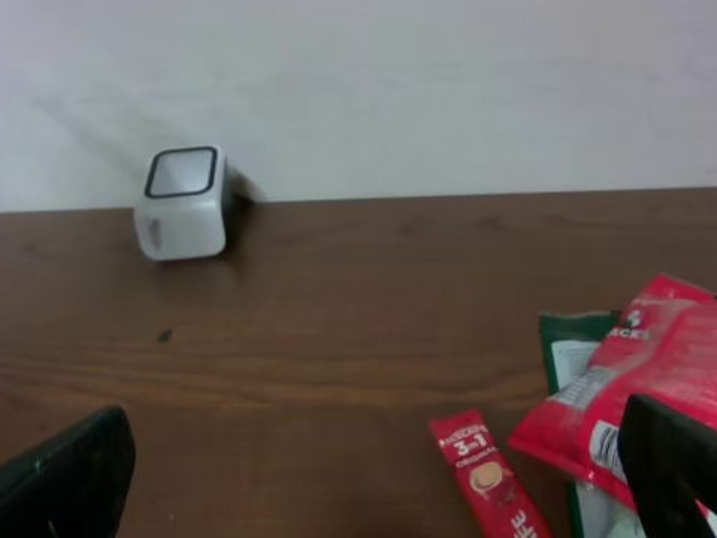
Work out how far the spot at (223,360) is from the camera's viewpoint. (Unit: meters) 0.374 m
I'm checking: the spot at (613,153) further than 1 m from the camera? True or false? false
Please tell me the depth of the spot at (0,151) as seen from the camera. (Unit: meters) 0.632 m
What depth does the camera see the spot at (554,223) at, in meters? 0.532 m
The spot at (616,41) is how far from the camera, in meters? 0.511 m
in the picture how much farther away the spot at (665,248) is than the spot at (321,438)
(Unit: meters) 0.165 m
